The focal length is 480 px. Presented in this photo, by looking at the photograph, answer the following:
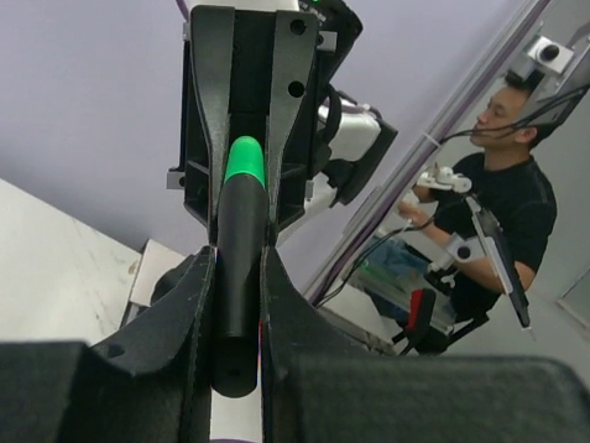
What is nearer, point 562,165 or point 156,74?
point 156,74

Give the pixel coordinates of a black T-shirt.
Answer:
[502, 198]

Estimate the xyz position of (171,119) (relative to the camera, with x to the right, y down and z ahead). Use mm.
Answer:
(-200, -165, 761)

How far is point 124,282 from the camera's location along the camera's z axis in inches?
27.62

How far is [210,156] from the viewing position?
0.199 meters

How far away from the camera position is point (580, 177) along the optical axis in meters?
2.673

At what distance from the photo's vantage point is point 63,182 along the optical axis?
770 millimetres

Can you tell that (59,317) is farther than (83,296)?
No

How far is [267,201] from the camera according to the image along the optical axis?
0.169 meters

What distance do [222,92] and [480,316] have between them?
67.04 inches

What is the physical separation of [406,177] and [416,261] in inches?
33.10

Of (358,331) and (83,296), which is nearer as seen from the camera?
(83,296)

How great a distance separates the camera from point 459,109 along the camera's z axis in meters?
0.771

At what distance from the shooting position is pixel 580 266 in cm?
289.1

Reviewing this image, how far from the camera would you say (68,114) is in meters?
0.732

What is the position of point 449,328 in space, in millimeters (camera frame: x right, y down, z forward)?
(486, 337, 1571)

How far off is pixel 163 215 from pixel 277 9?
622mm

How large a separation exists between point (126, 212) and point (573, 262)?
2810 millimetres
